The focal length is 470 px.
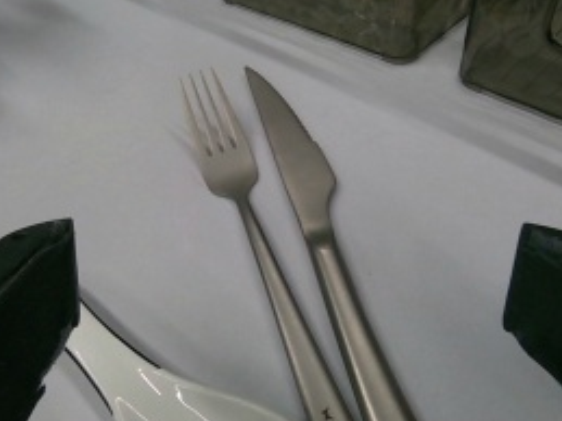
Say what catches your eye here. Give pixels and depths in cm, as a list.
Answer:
- steel fork [235,174]: 20.3 cm

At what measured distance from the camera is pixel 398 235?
175mm

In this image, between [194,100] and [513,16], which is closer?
[513,16]

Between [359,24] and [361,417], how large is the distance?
0.186 meters

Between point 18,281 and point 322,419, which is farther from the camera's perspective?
point 322,419

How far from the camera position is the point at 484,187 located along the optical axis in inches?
7.27

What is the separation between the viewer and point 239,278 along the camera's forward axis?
171 mm

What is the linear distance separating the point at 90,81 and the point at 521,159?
0.758 ft

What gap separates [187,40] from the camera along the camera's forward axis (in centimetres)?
28.8

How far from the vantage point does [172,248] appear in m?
0.184

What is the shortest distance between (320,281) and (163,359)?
5.9 centimetres

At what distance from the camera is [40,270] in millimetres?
72

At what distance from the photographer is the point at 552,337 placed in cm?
8.3

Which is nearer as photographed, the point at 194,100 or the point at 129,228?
the point at 129,228

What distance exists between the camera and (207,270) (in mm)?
175

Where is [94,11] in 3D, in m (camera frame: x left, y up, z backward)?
(0.138, 0.146, -0.334)

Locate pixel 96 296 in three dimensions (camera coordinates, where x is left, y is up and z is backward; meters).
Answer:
(0.070, -0.032, -0.173)

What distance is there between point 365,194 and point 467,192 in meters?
0.037
